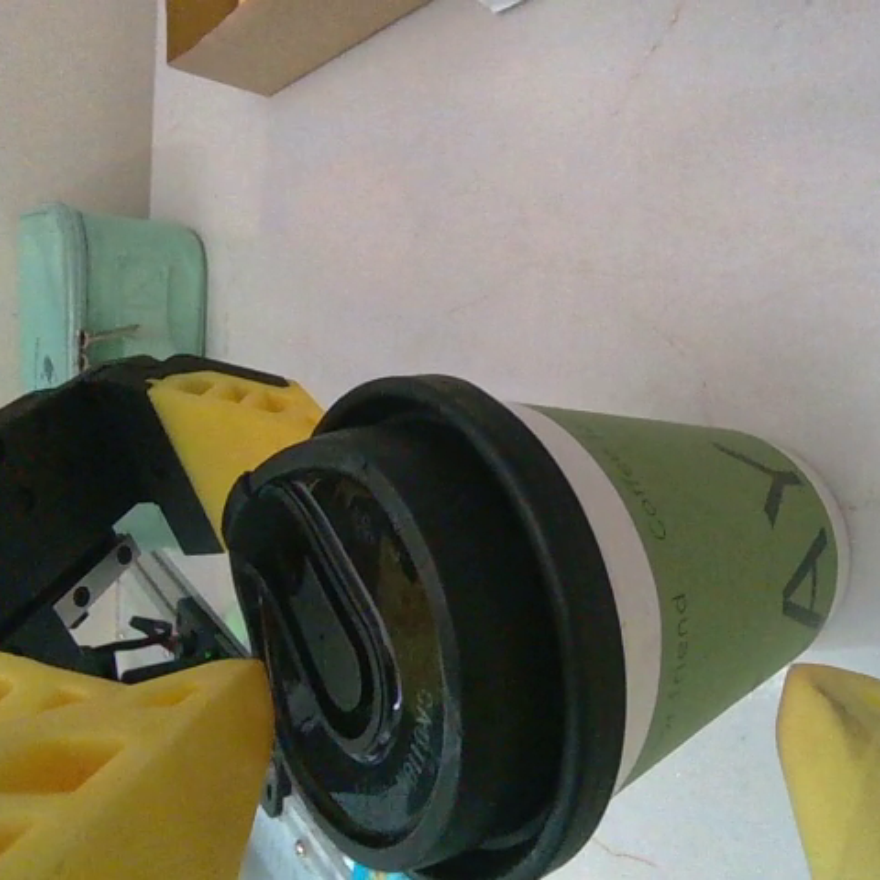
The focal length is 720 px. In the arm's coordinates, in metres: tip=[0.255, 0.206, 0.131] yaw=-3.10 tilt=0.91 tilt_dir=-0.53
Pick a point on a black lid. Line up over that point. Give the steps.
Black lid: pixel (422, 582)
Spot straight below the gripper: (547, 690)
Gap right in the image ~ -0.011 m
Gap up in the image ~ 0.014 m
Image right, in the arm's axes = (cos(yaw), sin(yaw)) = (cos(-3.10), sin(-3.10)) = (-0.999, -0.042)
Image up, in the arm's axes = (-sin(yaw), cos(yaw)) = (0.042, -0.999)
Move = gap right * image right + gap up * image up = -0.011 * (-0.999, -0.042) + 0.014 * (0.042, -0.999) = (0.012, -0.014) m
New position = tip + move = (0.255, 0.206) + (0.012, -0.014) = (0.267, 0.192) m
Distance to move = sqrt(0.012**2 + (-0.014)**2) = 0.018 m
Already lined up (within 0.02 m)? 0.018 < 0.02, so yes
